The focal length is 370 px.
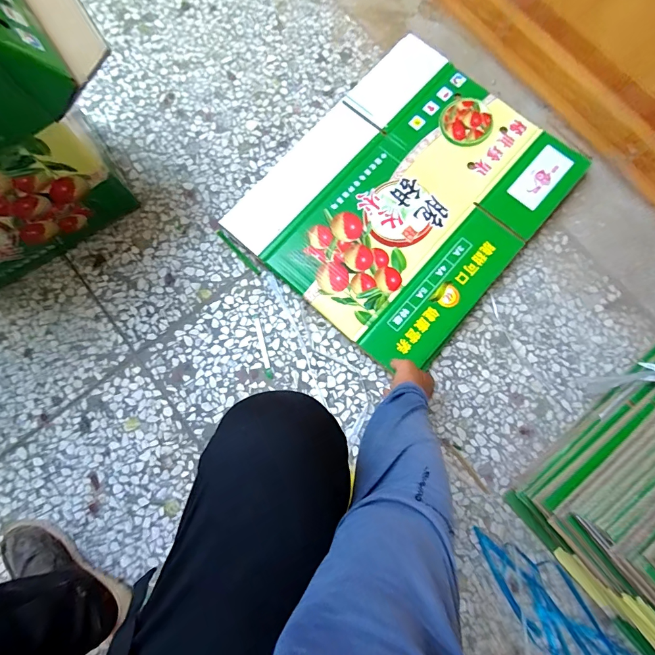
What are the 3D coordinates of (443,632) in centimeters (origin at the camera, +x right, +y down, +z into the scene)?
(6.8, 17.8, 21.7)

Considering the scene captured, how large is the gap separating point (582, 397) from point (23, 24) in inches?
42.65

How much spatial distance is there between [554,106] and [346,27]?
19.62 inches

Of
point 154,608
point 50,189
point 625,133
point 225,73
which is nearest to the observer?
point 154,608

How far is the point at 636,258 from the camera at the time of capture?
0.776 m

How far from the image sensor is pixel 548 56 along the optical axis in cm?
77.2

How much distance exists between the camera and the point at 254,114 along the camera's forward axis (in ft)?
2.694

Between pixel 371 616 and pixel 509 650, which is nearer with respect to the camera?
pixel 371 616

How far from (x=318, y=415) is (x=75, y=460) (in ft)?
2.007

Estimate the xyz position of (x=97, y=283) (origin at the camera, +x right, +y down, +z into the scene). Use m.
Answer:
(-0.469, -0.089, 0.757)

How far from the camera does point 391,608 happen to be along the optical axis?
21.0cm

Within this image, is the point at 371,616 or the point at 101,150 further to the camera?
the point at 101,150

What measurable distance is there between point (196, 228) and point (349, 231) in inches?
12.60

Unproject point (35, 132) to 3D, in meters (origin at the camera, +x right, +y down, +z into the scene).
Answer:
(-0.419, -0.280, 0.535)

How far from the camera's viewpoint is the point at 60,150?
0.579 metres

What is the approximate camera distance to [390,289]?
734 millimetres

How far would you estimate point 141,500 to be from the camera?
0.686 metres

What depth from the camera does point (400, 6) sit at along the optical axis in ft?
2.862

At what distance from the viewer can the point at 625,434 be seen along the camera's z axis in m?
0.566

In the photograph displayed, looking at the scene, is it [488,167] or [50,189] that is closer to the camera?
[50,189]

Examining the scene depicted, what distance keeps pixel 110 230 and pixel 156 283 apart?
15.3cm

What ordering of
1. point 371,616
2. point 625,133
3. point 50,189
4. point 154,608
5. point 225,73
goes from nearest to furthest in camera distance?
point 371,616 < point 154,608 < point 50,189 < point 625,133 < point 225,73

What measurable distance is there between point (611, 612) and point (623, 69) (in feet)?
3.204
